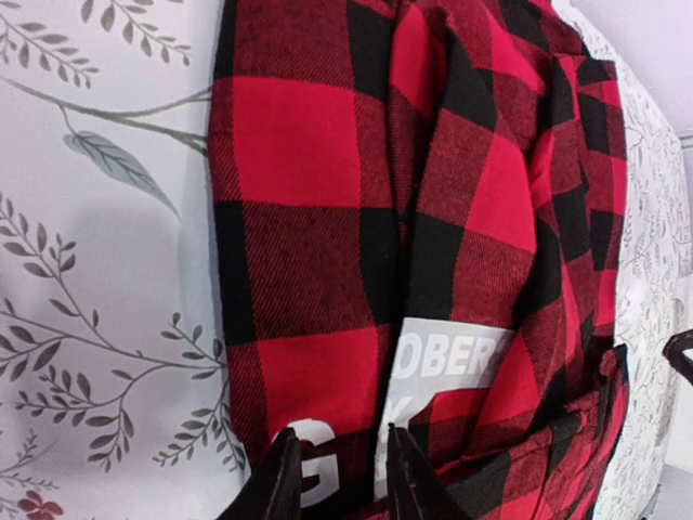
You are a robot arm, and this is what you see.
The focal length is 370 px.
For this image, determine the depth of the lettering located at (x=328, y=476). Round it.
0.11m
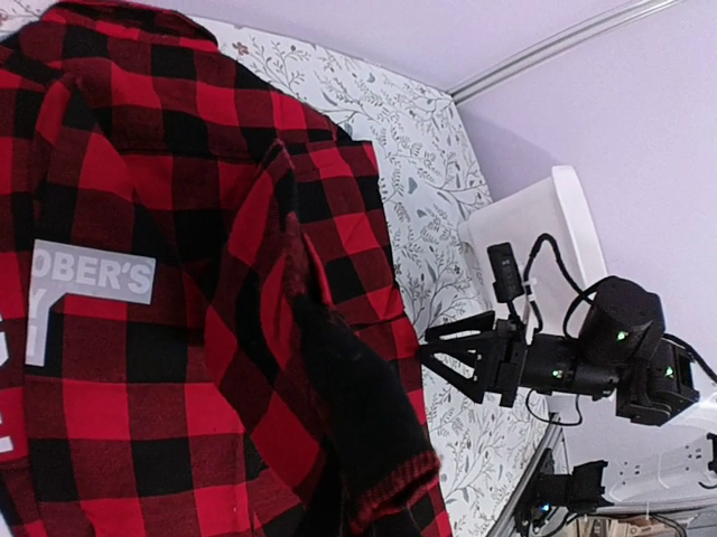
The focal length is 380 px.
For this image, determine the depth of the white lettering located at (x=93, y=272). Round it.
0.18m
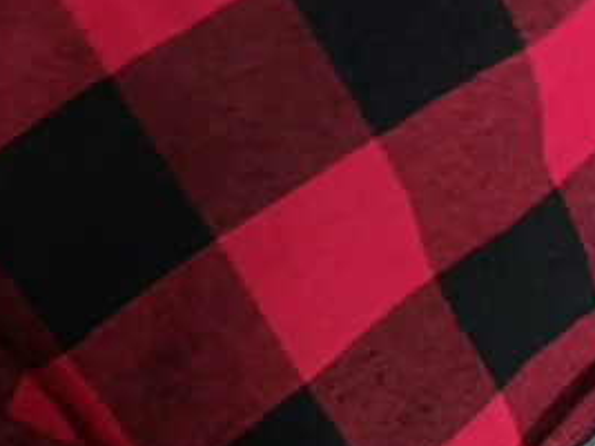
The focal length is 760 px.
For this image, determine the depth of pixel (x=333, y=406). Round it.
0.17m
